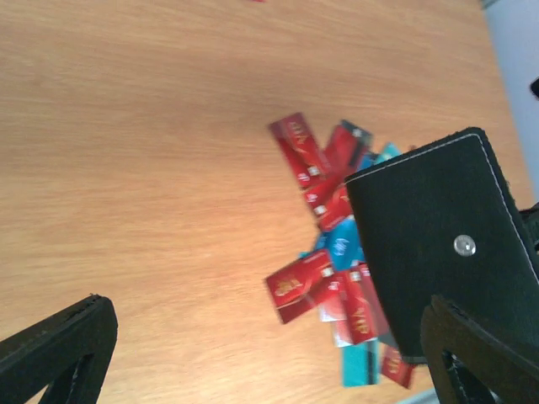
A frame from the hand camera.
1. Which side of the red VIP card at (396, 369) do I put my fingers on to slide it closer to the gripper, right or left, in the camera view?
right
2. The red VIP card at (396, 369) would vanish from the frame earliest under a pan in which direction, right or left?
left
